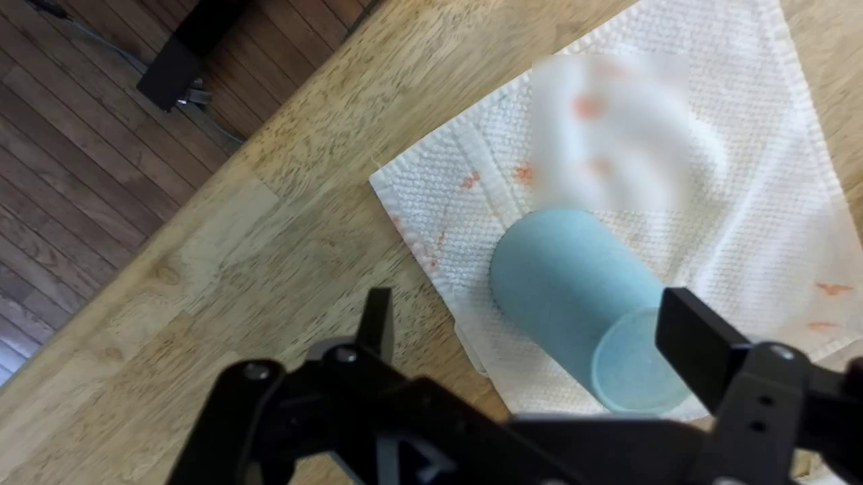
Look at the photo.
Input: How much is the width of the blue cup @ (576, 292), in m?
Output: around 0.065 m
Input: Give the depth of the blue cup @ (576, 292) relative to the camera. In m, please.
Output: around 0.238 m
